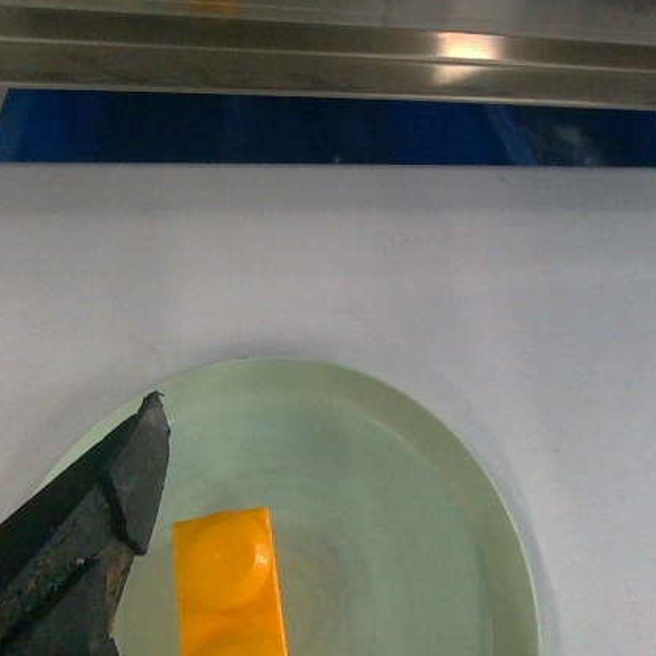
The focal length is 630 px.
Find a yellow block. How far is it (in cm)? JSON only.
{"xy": [224, 551], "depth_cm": 17.3}
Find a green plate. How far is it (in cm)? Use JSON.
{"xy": [398, 546], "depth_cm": 23.8}
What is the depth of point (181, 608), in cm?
16.8
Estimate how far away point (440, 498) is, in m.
0.248
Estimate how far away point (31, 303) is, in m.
0.263
